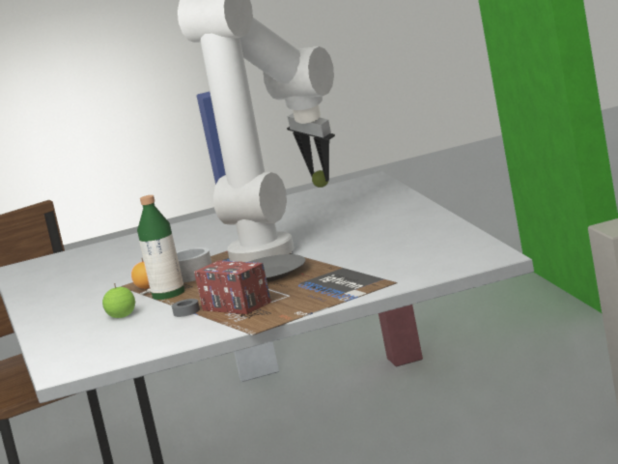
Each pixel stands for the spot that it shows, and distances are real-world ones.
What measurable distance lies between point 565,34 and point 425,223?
1.820 m

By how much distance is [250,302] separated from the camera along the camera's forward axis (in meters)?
3.611

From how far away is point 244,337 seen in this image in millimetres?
3489

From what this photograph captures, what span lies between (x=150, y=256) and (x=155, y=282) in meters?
0.057

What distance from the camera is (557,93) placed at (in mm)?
5770

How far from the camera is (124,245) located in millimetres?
4377

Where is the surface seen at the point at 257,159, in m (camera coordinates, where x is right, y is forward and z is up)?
(-0.110, 3.938, 0.153)

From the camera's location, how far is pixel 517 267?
3.594 meters

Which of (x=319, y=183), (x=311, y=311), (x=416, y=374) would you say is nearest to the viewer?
(x=311, y=311)

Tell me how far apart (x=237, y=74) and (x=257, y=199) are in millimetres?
266

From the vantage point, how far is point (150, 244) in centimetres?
380.3

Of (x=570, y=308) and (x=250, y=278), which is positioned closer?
(x=250, y=278)

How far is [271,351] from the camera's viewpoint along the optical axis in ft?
19.484

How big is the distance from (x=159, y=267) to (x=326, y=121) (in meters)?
0.564

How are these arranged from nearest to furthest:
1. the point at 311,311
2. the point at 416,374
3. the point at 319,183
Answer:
the point at 311,311
the point at 319,183
the point at 416,374

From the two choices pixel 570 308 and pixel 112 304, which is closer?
pixel 112 304

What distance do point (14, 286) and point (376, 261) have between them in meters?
0.903

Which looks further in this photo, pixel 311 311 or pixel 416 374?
pixel 416 374

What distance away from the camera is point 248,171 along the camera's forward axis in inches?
154.64

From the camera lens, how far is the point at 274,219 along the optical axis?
395.3 cm

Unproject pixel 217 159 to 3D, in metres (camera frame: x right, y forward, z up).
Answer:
(-0.341, 6.900, 0.272)

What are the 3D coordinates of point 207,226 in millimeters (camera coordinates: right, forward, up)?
(-242, 4390, 13)

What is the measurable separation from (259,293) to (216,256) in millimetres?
477
